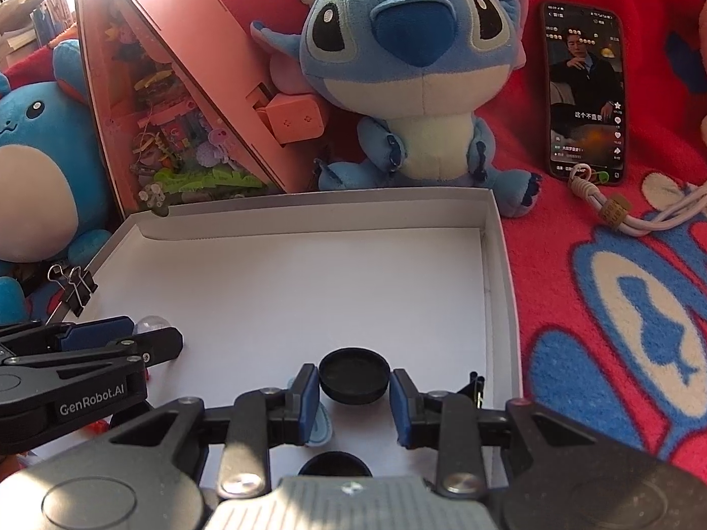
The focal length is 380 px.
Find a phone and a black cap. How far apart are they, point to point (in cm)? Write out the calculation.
Phone: pixel (586, 94), depth ≈ 24.1 cm
Black cap: pixel (354, 381), depth ≈ 15.9 cm
Difference across the image ≈ 27.9 cm
Depth difference = 24.1 - 15.9 = 8.2 cm
Distance = sqrt(difference across the image^2 + depth difference^2) = sqrt(27.9^2 + 8.2^2) = 29.1 cm
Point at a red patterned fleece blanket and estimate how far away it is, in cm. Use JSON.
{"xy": [662, 317], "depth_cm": 16.3}
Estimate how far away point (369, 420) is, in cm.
16.2
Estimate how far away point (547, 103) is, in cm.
25.7
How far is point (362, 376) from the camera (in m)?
0.16
